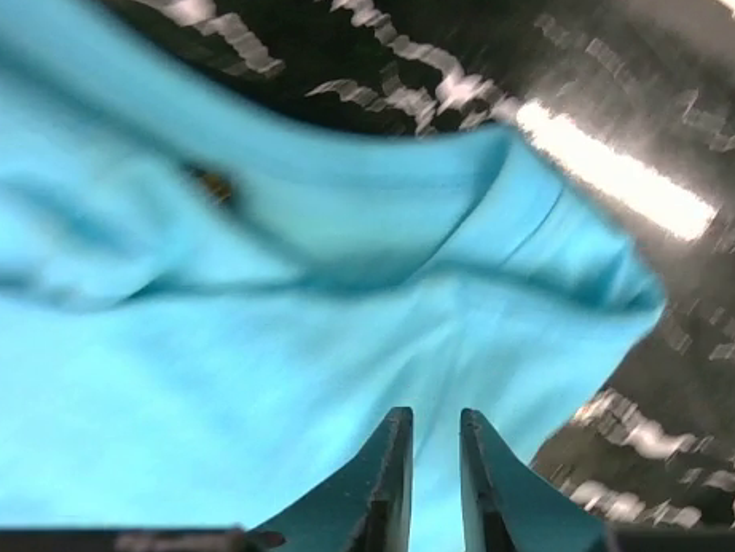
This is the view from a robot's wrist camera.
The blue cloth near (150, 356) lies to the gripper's left.
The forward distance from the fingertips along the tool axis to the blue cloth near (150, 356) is 42 mm.
